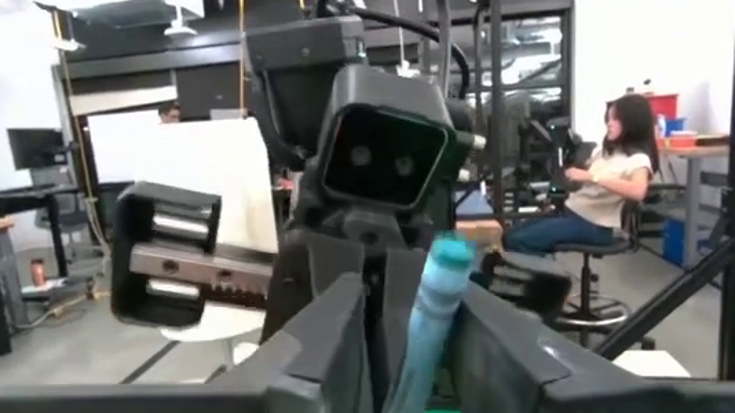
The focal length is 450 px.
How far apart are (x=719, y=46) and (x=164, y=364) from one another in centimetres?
398.3

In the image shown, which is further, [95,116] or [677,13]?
[95,116]

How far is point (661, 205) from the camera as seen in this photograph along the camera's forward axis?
3.537 metres

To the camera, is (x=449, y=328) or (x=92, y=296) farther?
(x=92, y=296)

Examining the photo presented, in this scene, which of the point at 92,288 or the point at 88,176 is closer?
the point at 92,288

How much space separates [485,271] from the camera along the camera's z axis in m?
0.200

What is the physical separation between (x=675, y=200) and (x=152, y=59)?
14.562 ft

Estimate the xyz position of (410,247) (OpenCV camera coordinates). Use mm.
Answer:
(19, 18, 197)

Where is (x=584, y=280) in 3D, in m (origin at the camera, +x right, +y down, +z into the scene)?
(1.161, 0.396, 2.392)

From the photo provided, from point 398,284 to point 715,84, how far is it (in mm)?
3923

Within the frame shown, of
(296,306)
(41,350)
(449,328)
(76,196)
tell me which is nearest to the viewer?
(449,328)

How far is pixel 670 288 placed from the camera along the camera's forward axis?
21.61 inches

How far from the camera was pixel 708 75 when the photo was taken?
10.317ft

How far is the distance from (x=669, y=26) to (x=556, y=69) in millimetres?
773

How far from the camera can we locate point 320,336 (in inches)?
2.80

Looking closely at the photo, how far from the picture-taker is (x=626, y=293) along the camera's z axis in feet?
8.847

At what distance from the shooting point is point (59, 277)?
2986 millimetres

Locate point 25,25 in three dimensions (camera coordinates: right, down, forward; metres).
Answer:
(-2.780, -1.470, 3.566)

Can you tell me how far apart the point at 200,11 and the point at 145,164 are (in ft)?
13.032

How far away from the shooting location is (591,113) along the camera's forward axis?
3546mm

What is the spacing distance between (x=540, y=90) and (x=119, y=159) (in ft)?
11.744

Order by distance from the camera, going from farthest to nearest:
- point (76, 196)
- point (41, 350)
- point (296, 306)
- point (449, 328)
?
point (76, 196)
point (41, 350)
point (296, 306)
point (449, 328)

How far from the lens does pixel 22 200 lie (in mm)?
2749
